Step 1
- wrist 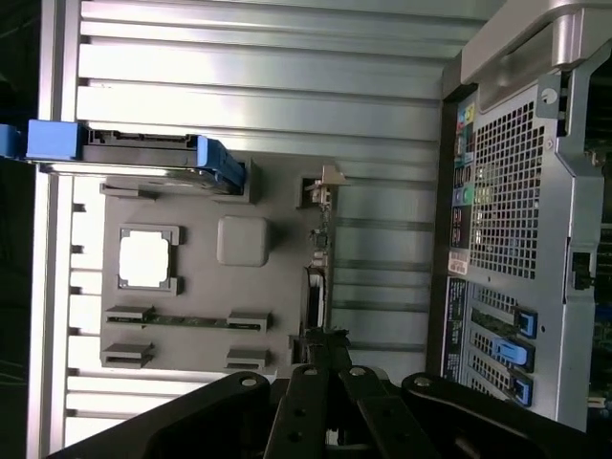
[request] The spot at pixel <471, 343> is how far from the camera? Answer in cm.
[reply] 33.8cm.
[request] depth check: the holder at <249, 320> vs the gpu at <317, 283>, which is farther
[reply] The holder.
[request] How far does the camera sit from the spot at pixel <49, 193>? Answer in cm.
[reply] 35.7cm.
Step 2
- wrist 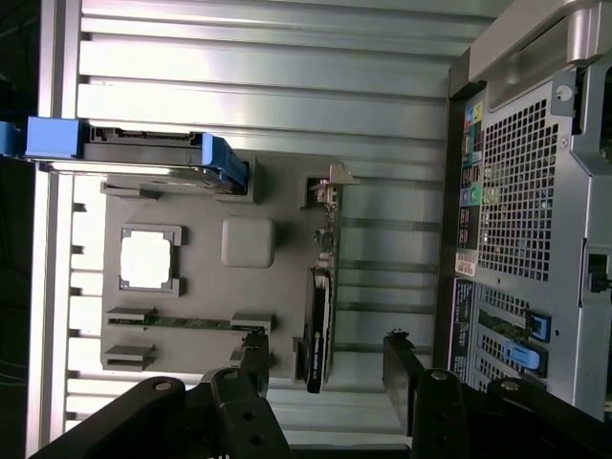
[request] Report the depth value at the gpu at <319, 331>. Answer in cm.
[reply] 27.7cm.
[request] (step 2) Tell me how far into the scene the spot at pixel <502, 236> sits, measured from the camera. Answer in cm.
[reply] 26.7cm.
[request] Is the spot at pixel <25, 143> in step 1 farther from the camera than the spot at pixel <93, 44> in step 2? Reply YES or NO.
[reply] NO.
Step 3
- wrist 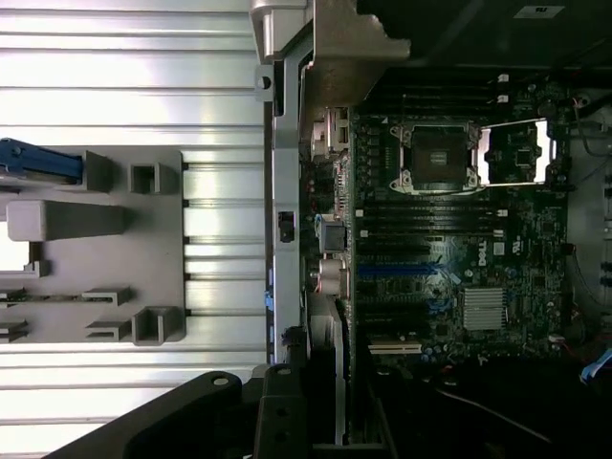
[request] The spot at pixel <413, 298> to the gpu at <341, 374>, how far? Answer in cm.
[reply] 30.1cm.
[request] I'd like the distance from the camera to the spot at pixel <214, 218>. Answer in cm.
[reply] 40.7cm.
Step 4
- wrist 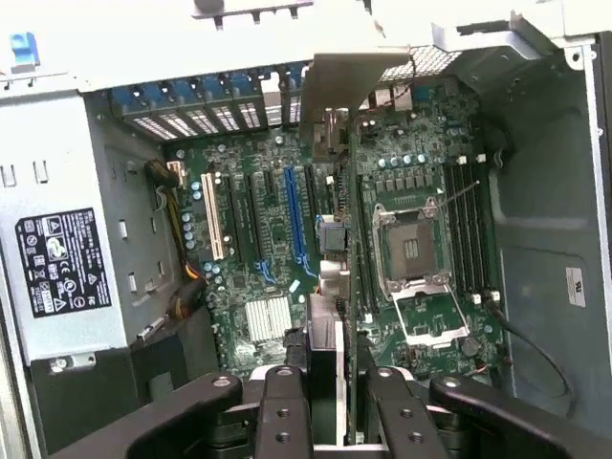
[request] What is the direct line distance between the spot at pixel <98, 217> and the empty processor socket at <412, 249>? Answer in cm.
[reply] 29.2cm.
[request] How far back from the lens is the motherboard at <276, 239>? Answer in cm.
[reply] 38.9cm.
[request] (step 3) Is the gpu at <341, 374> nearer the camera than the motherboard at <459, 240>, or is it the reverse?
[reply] The gpu.
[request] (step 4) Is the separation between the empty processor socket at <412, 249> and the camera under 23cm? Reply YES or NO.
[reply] NO.
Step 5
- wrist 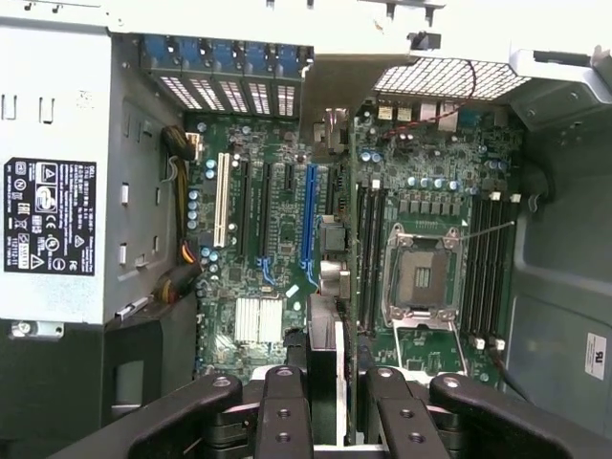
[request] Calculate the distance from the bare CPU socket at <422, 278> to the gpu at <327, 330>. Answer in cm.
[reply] 26.6cm.
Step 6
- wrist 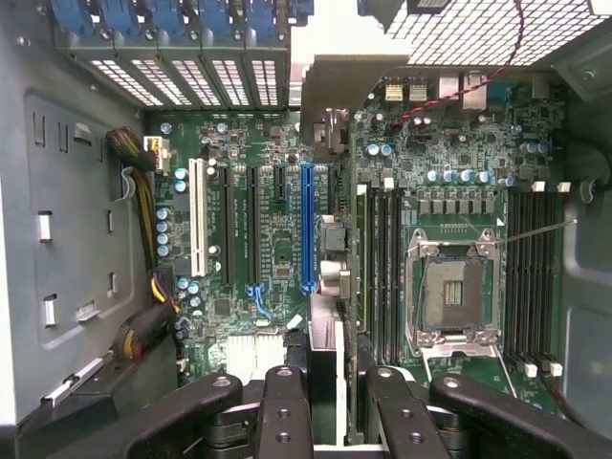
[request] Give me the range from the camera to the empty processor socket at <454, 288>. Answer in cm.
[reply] 29.9cm.
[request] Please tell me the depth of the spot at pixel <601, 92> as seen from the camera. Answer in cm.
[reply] 23.3cm.
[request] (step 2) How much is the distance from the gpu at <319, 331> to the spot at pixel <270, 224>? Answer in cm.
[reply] 10.6cm.
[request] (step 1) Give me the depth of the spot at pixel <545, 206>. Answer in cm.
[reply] 21.5cm.
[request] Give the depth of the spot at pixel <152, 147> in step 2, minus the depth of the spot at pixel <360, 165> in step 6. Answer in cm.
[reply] -9.2cm.
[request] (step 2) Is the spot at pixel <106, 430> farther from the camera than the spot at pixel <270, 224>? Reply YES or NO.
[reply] NO.
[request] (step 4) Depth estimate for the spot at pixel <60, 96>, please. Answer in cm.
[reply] 23.3cm.
